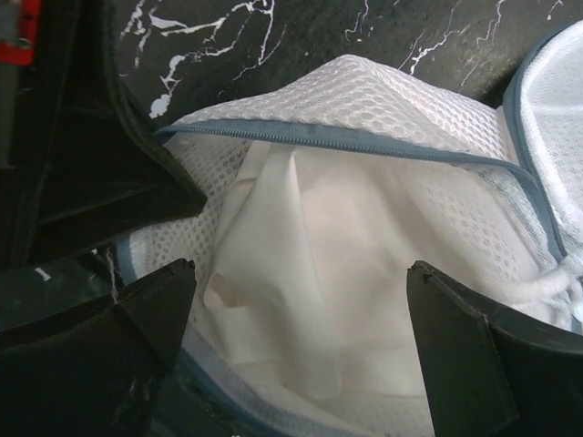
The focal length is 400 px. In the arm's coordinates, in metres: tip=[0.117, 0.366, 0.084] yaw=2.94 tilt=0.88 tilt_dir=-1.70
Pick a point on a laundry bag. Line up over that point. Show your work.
Laundry bag: pixel (364, 175)
Where the gripper would land: (297, 269)
Error right in the picture ≈ 0.026 m
Error up in the picture ≈ 0.037 m
Picture right, in the arm's axes = (cos(yaw), sin(yaw)) = (cos(2.94), sin(2.94)) = (-0.980, 0.200)
Picture up, in the arm's axes = (-sin(yaw), cos(yaw)) = (-0.200, -0.980)
Move = error right × picture right + error up × picture up = 0.026 × (-0.980, 0.200) + 0.037 × (-0.200, -0.980) = (-0.033, -0.031) m
Target = tip + move = (0.117, 0.366) + (-0.033, -0.031) = (0.084, 0.335) m
Length of the move = √((-0.033)² + (-0.031)²) = 0.045 m
Lined up already (within 0.02 m)? 0.045 ≥ 0.02, so no
